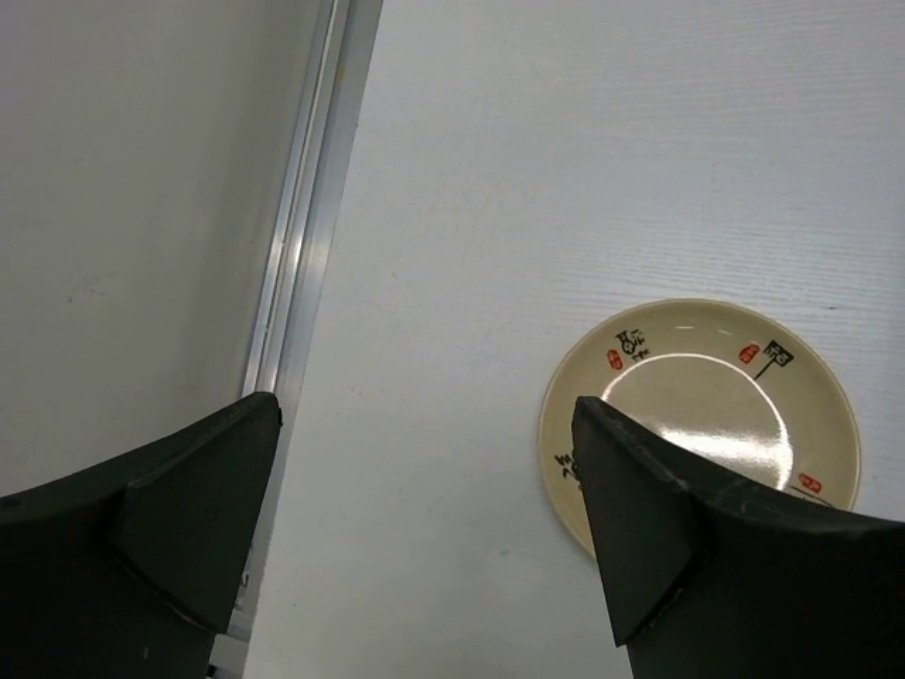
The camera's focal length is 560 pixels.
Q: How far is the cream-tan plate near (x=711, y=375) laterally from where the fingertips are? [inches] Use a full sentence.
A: The left-right offset of the cream-tan plate near (x=711, y=375) with respect to the end effector is 5.9 in right.
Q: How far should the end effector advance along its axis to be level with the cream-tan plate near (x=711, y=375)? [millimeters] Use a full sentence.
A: The axial distance from the jaws to the cream-tan plate near (x=711, y=375) is 94 mm.
